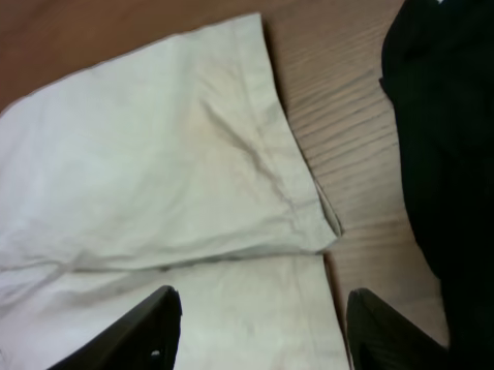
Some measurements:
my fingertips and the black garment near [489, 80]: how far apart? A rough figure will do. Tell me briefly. Around 0.25 m, I'd say.
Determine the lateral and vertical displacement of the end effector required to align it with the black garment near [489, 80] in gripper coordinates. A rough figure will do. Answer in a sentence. Move 0.16 m to the right and 0.04 m up.
